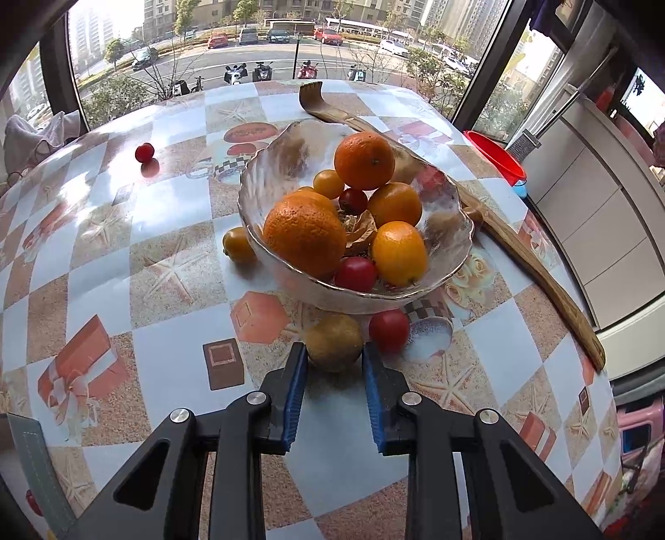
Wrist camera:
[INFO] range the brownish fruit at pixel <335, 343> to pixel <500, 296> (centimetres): 15
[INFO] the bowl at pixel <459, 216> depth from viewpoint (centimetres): 14
